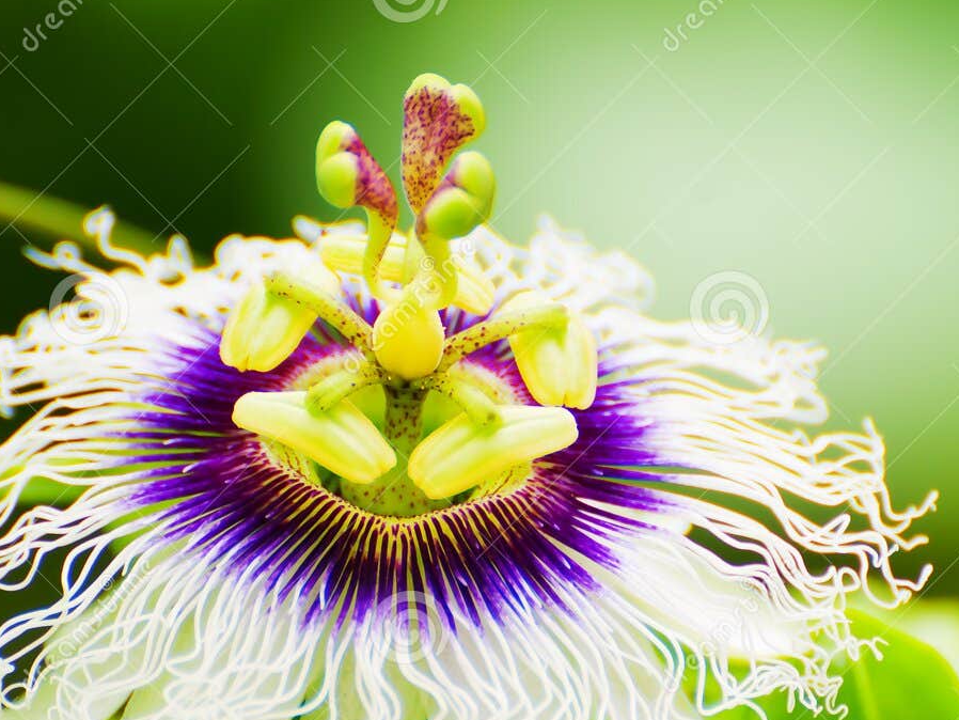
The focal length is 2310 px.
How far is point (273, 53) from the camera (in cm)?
19.3
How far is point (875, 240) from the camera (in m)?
0.197
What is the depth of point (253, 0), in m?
0.191
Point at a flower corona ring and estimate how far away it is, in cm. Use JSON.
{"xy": [399, 545], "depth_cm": 14.6}
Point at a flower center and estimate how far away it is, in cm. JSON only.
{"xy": [408, 355], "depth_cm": 14.5}
